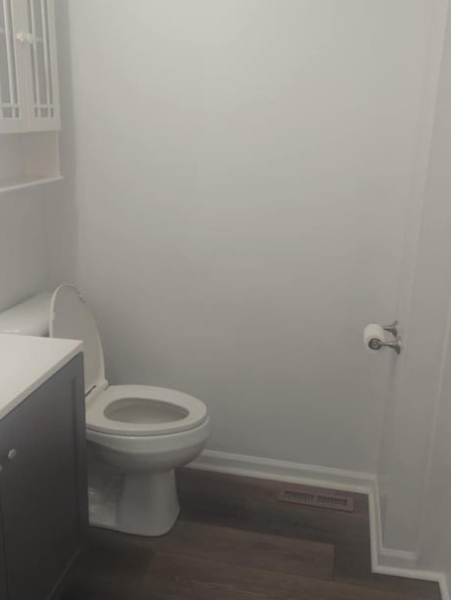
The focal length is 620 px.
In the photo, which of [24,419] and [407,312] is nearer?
[24,419]

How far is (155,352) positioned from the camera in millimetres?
2678

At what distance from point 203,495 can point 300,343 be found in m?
0.75

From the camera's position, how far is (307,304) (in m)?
2.48

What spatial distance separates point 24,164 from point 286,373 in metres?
1.33

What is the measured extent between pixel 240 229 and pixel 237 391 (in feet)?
2.30

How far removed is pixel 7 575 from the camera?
5.00 ft

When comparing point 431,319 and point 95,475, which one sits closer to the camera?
point 431,319

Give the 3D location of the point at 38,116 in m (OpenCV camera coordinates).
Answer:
(-0.65, -0.64, 2.14)

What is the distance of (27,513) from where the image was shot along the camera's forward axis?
1605 millimetres

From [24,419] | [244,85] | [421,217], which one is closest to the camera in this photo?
[24,419]

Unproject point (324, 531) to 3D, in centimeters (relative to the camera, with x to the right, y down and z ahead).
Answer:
(38, 89, 241)

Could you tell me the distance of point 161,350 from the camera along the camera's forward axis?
267 centimetres

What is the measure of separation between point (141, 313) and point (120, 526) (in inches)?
33.5

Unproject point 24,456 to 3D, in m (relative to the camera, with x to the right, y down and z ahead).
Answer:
(-0.51, 0.40, 1.56)

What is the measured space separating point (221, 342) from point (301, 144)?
862 millimetres

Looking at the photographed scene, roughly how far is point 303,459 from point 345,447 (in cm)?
19

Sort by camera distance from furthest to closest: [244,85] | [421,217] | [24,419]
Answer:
[244,85]
[421,217]
[24,419]

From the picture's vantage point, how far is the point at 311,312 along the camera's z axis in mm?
2487

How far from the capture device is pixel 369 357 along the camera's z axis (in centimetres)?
249

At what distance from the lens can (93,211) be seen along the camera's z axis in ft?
8.37

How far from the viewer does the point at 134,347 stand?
2.69 metres
